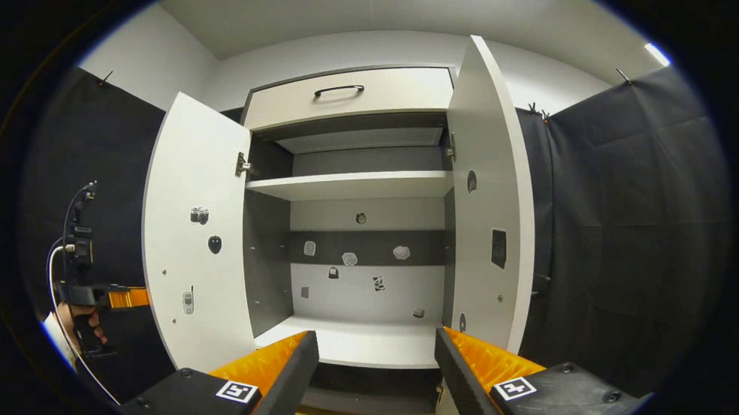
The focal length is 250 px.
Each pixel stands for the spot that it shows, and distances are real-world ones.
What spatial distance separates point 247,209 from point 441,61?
1.322m

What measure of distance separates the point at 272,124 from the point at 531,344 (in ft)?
4.699

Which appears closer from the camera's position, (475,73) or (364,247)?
(475,73)

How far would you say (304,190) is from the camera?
23.35 inches

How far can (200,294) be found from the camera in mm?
345

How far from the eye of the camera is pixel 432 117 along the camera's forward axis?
1.591 feet

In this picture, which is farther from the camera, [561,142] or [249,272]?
[561,142]

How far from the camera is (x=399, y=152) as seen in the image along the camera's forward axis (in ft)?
2.460

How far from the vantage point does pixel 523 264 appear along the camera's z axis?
0.168 m

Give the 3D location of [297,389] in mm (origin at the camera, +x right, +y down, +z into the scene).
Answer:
(-38, 105, 85)

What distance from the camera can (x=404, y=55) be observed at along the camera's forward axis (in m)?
1.125

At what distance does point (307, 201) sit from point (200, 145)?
0.453 meters

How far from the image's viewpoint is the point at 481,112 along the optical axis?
251 millimetres

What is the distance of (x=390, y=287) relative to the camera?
0.724 metres

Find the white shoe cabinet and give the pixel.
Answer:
[351, 185]

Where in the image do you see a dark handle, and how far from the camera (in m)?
(339,87), 0.478 m

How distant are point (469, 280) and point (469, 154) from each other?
21.4 cm

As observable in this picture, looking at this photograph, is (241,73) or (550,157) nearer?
(550,157)

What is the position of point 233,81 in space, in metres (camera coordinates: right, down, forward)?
(-0.898, -0.968, 1.197)
